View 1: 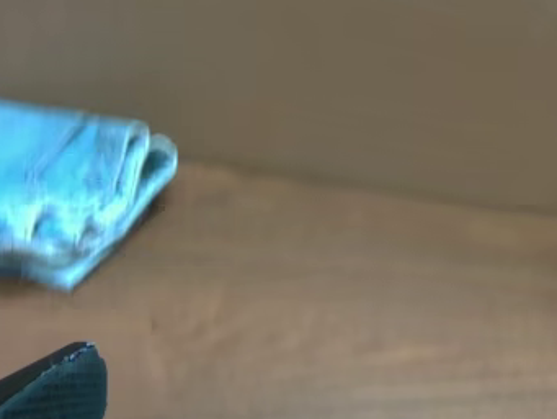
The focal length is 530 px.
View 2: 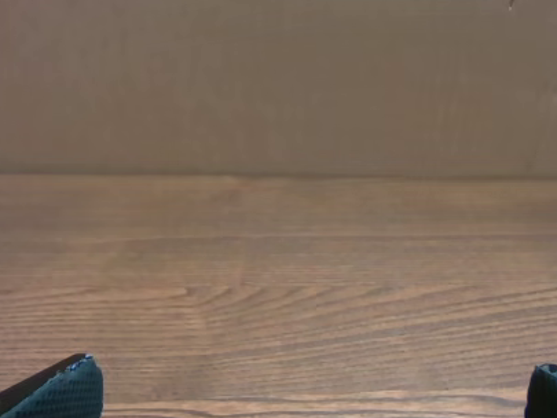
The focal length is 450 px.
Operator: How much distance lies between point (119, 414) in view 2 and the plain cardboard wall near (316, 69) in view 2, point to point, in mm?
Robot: 429
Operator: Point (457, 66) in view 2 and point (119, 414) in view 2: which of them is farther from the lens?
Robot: point (457, 66) in view 2
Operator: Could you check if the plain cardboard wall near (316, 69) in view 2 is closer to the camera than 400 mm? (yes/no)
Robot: No.
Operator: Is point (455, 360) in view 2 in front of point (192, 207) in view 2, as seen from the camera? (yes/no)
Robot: Yes.
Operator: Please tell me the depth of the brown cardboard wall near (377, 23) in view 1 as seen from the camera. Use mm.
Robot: 525
